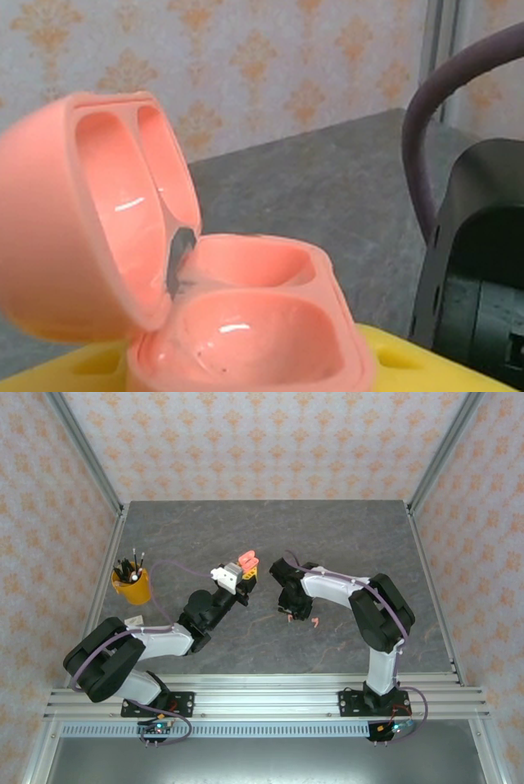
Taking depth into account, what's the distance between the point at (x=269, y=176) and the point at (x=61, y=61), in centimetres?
22.4 cm

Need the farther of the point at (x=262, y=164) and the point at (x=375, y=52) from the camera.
the point at (x=375, y=52)

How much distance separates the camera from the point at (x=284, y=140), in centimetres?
73.9 cm

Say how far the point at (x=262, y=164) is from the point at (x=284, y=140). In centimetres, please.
7.0 cm

